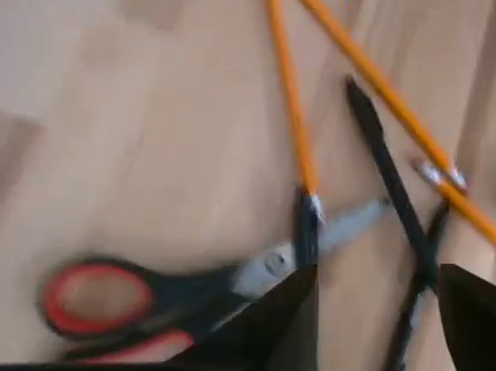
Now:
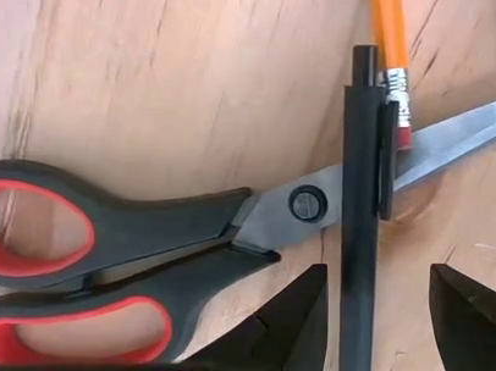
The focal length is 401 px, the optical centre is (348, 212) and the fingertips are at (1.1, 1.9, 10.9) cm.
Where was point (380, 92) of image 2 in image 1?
[308, 206]
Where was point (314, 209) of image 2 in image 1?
[277, 264]
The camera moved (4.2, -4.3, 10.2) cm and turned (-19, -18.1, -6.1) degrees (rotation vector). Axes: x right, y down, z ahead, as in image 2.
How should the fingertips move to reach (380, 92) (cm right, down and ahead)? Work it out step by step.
Same point in image 1: (308, 206)
Lens distortion: small
Corrected for the turn = (308, 206) rotated by (19, 18.1, 6.1) degrees = (447, 67)
Shift in x = 447 - 380 = 67 px
Pixels from centre = 447 - 348 = 99 px
Depth = (focal length × move right - pixels from centre × move ahead) / shift = (401 × 4.2 - 99 × 10.2) / 67 = (1684.2 - 1009.8) / 67 = 674.4 / 67 = 10.1 cm
Right of the camera = (x - centre x) × depth / focal length = (380 - 348) × 10.1 / 401 = 0.8 cm
Down from the camera = (y - centre y) × depth / focal length = (92 - 212) × 10.1 / 401 = -3.0 cm
Offset = (right, down, depth) - fingertips = (0.8, -3.0, 10.1) - (1.1, 1.9, 10.9) = (-0.3, -4.9, -0.8) cm
Would the fingertips close on that exact spot? no
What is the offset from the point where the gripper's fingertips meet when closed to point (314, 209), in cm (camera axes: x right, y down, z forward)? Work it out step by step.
Same point in image 1: (277, 264)
Lens distortion: small
Corrected for the turn = (277, 264) rotated by (19, 18.1, 6.1) degrees = (408, 128)
Shift in x = 408 - 314 = 94 px
Pixels from centre = 408 - 348 = 60 px
Depth = (focal length × move right - pixels from centre × move ahead) / shift = (401 × 4.2 - 60 × 10.2) / 94 = (1684.2 - 612) / 94 = 1072.2 / 94 = 11.4 cm
Right of the camera = (x - centre x) × depth / focal length = (314 - 348) × 11.4 / 401 = -1.0 cm
Down from the camera = (y - centre y) × depth / focal length = (209 - 212) × 11.4 / 401 = -0.1 cm
Offset = (right, down, depth) - fingertips = (-1.0, -0.1, 11.4) - (1.1, 1.9, 10.9) = (-2.1, -2.0, 0.5) cm
Would the fingertips close on that exact spot? maybe
